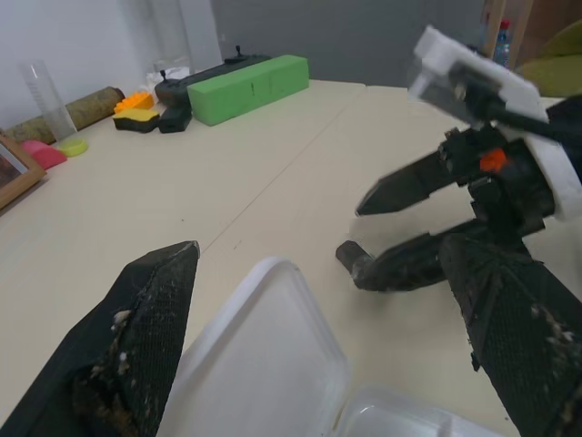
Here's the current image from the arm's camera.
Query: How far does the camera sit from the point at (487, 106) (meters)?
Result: About 0.150 m.
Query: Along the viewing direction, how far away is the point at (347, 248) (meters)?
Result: About 0.278 m.
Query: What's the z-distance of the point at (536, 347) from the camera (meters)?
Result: About 0.065 m.
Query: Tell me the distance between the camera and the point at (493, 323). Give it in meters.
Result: About 0.077 m.
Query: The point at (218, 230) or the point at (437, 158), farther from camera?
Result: The point at (218, 230).
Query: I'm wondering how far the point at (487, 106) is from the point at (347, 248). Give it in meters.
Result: About 0.151 m.
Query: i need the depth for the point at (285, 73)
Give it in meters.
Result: About 0.582 m.
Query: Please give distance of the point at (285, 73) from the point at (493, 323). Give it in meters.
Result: About 0.570 m.
